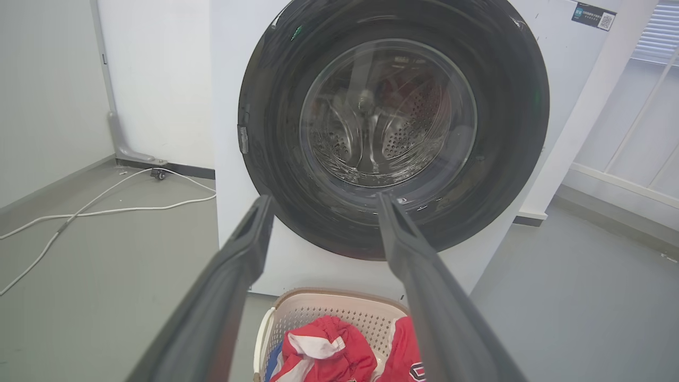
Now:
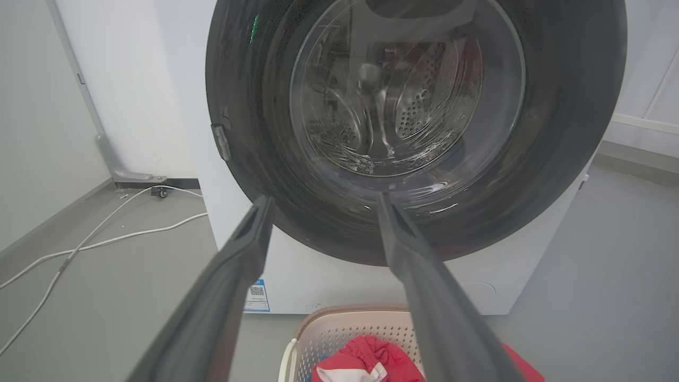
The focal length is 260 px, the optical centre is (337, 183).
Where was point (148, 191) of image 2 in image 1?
[148, 171]
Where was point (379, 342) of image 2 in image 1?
[342, 323]
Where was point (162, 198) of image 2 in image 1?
[160, 180]
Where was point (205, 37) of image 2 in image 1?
[245, 60]
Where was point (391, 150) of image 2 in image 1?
[376, 167]
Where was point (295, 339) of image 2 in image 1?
[274, 308]
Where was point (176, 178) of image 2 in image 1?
[176, 163]
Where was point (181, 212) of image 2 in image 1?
[177, 195]
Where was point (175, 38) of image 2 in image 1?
[222, 57]
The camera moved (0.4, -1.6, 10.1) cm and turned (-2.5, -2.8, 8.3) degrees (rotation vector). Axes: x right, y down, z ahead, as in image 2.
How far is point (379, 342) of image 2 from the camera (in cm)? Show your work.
Same point in image 1: (342, 323)
Lens distortion: small
With the camera's turn undone = (342, 323) rotated by (2.5, 2.8, -8.3) degrees = (373, 306)
Disparity in y = 306 − 342 = -36 px
Pixels from centre = 306 − 183 = 123 px
Depth = (focal length × move down − pixels from centre × move ahead) ÷ disparity = (260 × (-1.6) − 123 × 10.1) ÷ (-36) = (-416 − 1242.3) ÷ (-36) = -1658.3 ÷ (-36) = 46.1 cm
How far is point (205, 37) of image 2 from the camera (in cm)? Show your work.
Same point in image 1: (245, 60)
Lens distortion: small
With the camera's turn undone = (245, 60) rotated by (2.5, 2.8, -8.3) degrees = (240, 62)
Disparity in x = 240 − 205 = 35 px
Pixels from centre = 240 − 337 = -97 px
Depth = (focal length × move right − pixels from centre × move ahead) ÷ disparity = (260 × 0.4 − (-97) × 10.1) ÷ 35 = (104 − (-979.7)) ÷ 35 = 1083.7 ÷ 35 = 31.0 cm
